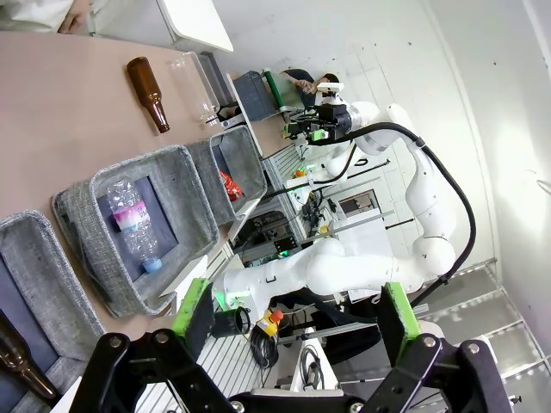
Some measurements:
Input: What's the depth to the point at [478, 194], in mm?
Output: Depth: 3140mm.
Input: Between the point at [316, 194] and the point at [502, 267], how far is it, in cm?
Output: I'd say 265.9cm.
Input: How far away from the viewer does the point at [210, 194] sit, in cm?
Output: It's 73.8cm away.
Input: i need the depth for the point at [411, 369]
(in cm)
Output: 8.2cm or so.
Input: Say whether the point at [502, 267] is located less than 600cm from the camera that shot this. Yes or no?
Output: Yes.
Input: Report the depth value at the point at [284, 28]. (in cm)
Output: Roughly 291.5cm from the viewpoint.
